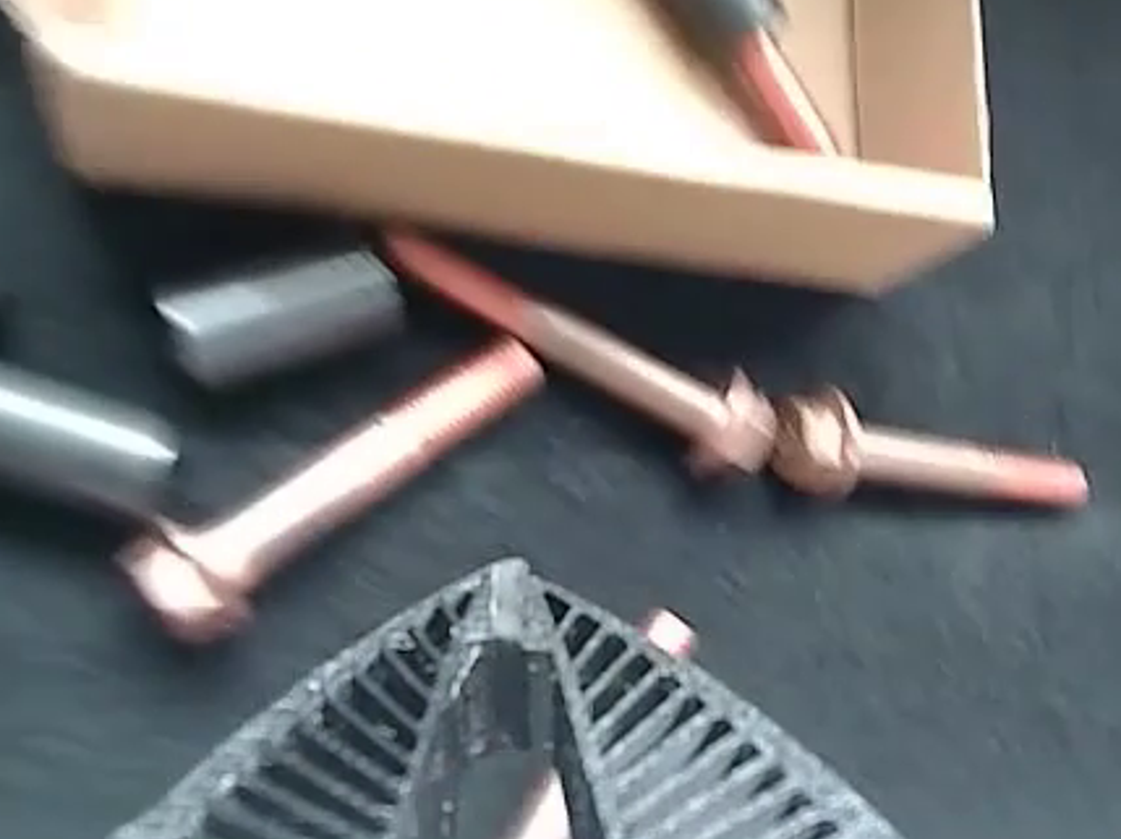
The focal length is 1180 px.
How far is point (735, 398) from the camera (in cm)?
20.8
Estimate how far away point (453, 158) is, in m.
0.174
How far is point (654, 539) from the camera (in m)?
0.212
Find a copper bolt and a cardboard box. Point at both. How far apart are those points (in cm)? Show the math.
Copper bolt: pixel (197, 576), depth ≈ 16.9 cm
Cardboard box: pixel (343, 22), depth ≈ 21.2 cm
Offset in the image plane ≈ 9.5 cm
Depth offset = 21.2 − 16.9 = 4.3 cm
Total distance = √(offset in the image plane² + depth offset²) = √(9.5² + 4.3²) = 10.4 cm
